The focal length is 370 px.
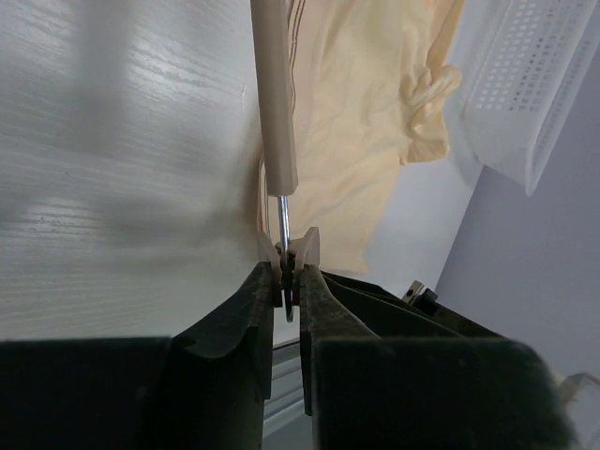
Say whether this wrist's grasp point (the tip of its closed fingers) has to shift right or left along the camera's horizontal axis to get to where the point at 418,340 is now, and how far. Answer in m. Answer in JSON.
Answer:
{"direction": "right", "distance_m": 0.016}

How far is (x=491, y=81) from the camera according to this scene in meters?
0.498

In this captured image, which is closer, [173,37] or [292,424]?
[173,37]

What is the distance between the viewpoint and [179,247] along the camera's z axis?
0.687ft

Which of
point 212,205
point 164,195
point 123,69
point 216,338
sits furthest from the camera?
point 212,205

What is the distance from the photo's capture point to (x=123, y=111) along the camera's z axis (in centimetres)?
15.9

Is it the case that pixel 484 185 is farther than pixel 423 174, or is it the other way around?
pixel 484 185

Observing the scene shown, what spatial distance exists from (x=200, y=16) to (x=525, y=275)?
2.528 feet

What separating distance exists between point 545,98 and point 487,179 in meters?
0.359

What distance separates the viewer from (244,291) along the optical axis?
0.362ft

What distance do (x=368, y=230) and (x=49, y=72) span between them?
31.8cm

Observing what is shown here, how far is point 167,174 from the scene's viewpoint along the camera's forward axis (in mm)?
188

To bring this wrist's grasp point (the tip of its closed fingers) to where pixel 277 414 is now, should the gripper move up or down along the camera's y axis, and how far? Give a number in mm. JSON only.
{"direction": "down", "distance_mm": 172}

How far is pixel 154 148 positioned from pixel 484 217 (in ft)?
2.485

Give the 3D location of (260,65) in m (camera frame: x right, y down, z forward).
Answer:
(-0.014, -0.053, 0.117)

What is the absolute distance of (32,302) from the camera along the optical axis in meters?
0.157

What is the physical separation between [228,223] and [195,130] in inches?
2.52

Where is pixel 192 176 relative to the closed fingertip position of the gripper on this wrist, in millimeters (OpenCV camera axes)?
(-54, -45, 51)

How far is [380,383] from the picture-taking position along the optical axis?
3.2 centimetres

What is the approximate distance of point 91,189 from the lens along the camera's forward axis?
6.31 inches

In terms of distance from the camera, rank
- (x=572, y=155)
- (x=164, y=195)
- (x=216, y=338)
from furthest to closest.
(x=572, y=155)
(x=164, y=195)
(x=216, y=338)

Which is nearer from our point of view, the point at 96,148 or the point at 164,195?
the point at 96,148

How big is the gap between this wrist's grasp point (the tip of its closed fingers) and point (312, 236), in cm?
2.0

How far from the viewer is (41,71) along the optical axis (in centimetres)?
13.2

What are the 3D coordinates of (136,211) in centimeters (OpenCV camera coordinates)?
(-8.2, -0.9, 18.1)

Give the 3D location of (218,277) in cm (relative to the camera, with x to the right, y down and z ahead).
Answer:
(-5.6, 3.1, 24.4)

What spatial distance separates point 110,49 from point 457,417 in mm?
173
